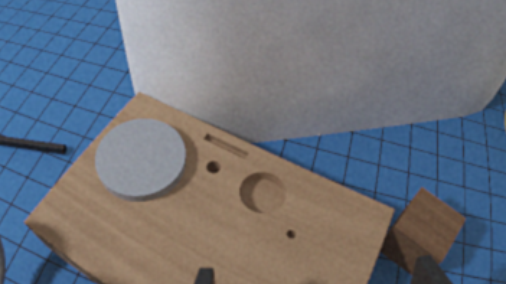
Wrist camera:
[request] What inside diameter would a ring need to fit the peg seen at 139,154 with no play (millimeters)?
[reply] Around 46 millimeters
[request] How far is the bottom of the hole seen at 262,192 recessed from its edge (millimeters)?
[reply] Around 7 millimeters
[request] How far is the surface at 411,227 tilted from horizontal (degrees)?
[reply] Around 1 degree
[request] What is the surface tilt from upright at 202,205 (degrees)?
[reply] Around 90 degrees
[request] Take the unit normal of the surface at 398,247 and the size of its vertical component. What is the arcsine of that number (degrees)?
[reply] Around 0 degrees
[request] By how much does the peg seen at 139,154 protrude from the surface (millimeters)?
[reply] Around 6 millimeters
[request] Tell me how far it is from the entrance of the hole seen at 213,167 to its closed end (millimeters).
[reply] Around 10 millimeters
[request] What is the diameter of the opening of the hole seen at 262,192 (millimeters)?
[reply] Around 23 millimeters
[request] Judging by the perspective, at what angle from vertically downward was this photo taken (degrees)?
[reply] Around 36 degrees
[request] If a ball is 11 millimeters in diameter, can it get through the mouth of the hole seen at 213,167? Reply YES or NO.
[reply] NO
